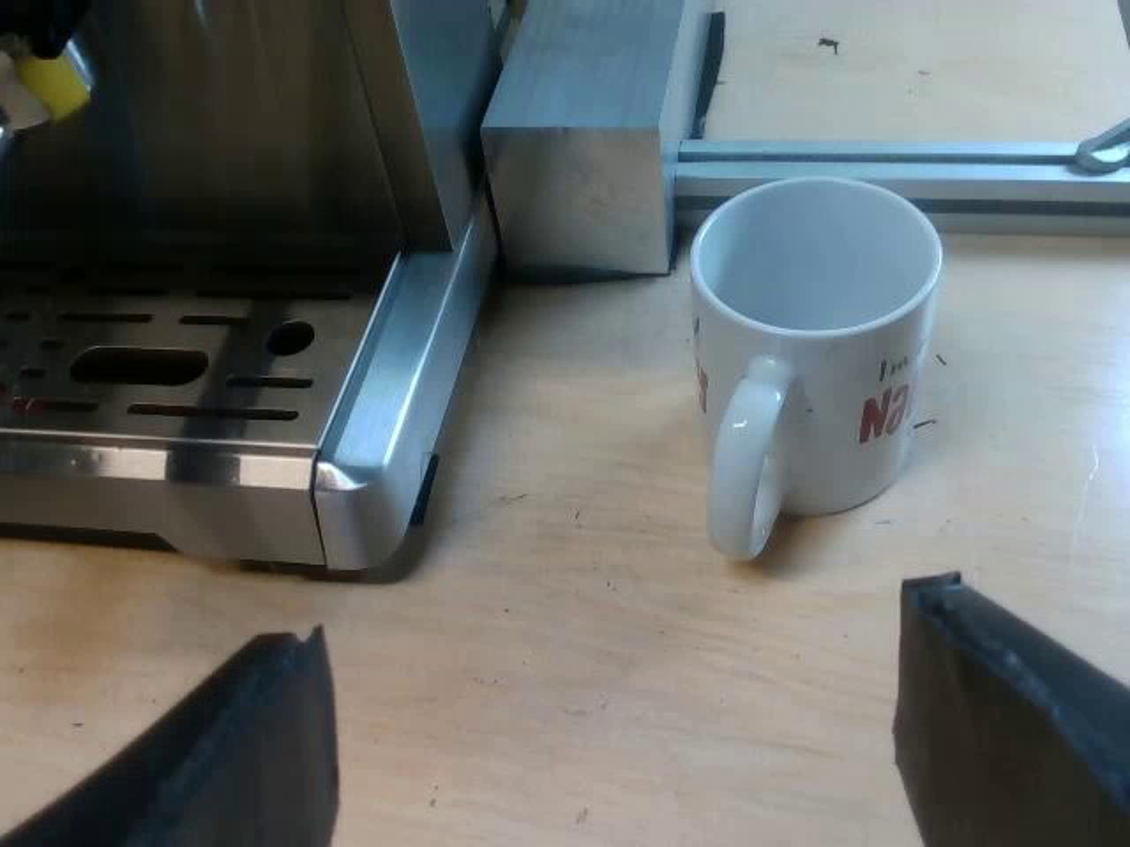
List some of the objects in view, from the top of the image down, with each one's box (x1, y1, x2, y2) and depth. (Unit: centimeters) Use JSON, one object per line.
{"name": "silver espresso machine", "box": [0, 0, 500, 573], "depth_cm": 44.2}
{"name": "rectangular metal block", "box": [482, 0, 713, 275], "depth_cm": 45.2}
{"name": "aluminum rail", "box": [676, 141, 1130, 235], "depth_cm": 46.8}
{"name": "white mug", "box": [692, 178, 943, 558], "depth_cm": 41.2}

